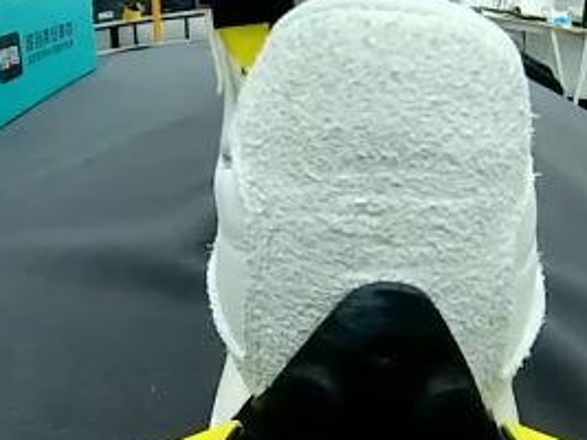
[request] Identify the one closer to the camera: the spot at pixel (581,168) or the spot at pixel (484,331).
[reply] spot at pixel (484,331)
[request] please estimate depth for the spot at pixel (515,293)
Report lengths in metres.
[reply] 0.079
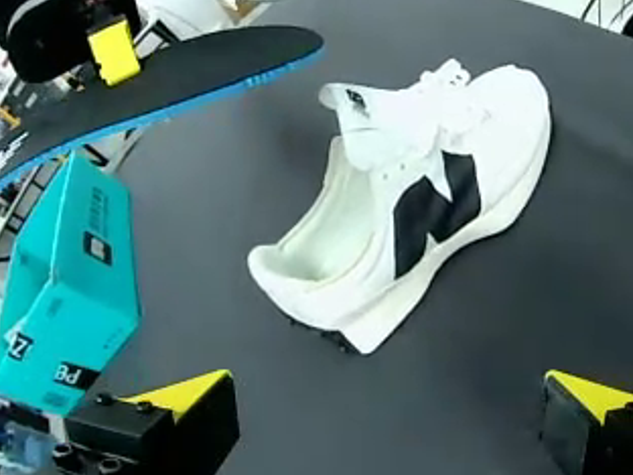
[request] Identify the one closer to the camera: the insole near (143,106) or the shoe near (406,197).
[reply] insole
[request] please estimate depth for the spot at pixel (573,116)
Report lengths in metres.
[reply] 0.327
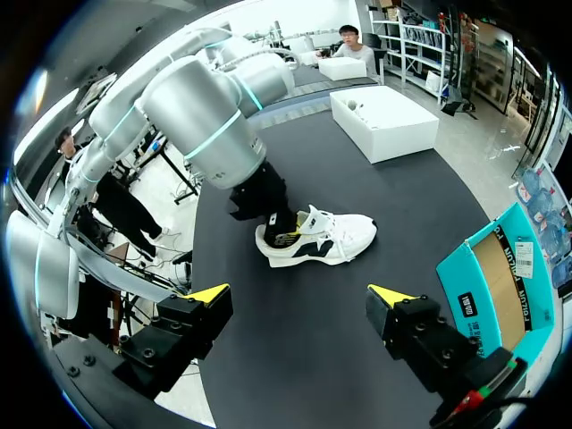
[request] Identify the one closer to the camera: the white shoe near (321,239) or the white box near (385,120).
[reply] white shoe
[request] please estimate depth for the spot at pixel (164,128)
Report lengths in metres.
[reply] 0.165
